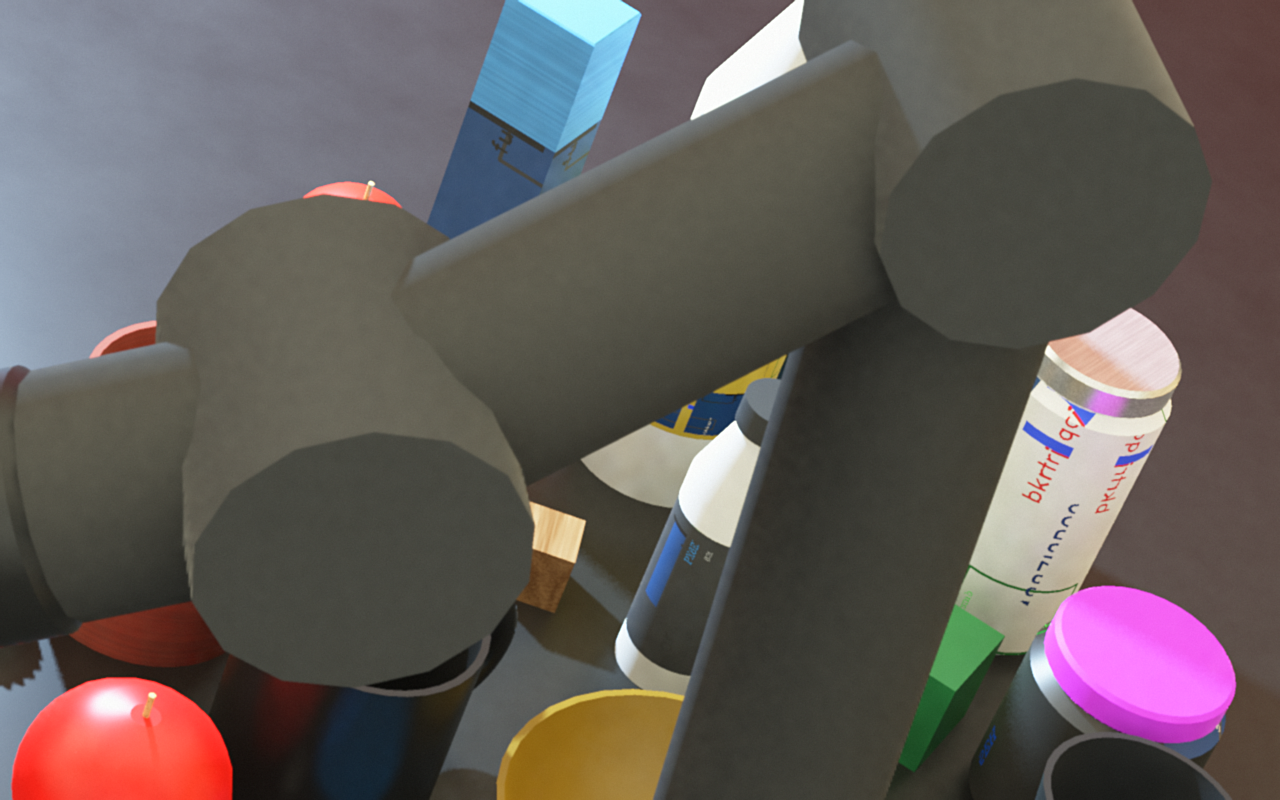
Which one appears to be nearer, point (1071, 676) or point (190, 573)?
point (190, 573)

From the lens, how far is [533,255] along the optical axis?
2.916ft

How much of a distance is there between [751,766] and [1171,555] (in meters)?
0.76

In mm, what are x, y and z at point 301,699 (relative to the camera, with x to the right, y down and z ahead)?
(-124, 109, 1395)

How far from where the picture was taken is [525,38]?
1.56 metres

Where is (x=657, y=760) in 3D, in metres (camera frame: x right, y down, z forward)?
(0.007, 0.142, 1.502)

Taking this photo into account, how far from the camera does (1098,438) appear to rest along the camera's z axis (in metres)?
1.58

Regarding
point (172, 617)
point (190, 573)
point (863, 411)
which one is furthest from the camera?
point (172, 617)

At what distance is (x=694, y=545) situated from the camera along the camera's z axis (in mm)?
1524

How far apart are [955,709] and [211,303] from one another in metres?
0.74

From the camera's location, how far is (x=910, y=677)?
1.01 m

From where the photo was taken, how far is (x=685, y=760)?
1.05 m

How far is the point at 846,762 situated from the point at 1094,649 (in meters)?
0.51

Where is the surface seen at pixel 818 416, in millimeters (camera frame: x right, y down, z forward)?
(45, 4, 961)

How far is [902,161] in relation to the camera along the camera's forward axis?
2.884ft

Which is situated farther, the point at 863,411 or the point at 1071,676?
the point at 1071,676

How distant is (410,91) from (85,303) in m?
0.26

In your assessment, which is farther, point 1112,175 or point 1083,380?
point 1083,380

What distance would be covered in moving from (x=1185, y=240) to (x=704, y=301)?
0.12 metres

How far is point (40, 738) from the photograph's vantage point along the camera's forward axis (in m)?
1.36

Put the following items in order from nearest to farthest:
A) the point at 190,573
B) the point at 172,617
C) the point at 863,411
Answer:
the point at 190,573
the point at 863,411
the point at 172,617

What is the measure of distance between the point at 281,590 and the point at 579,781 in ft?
2.04

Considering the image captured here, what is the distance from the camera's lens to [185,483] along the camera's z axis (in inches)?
34.52
